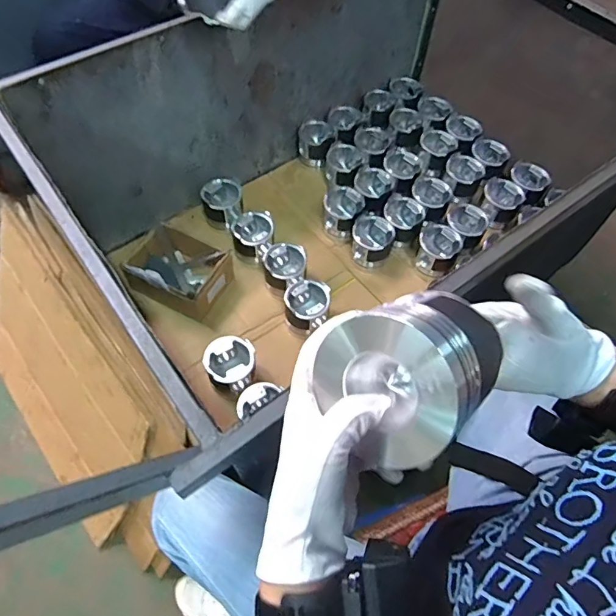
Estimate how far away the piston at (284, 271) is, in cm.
109.1
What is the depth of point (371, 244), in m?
1.10
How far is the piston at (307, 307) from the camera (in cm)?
103.4
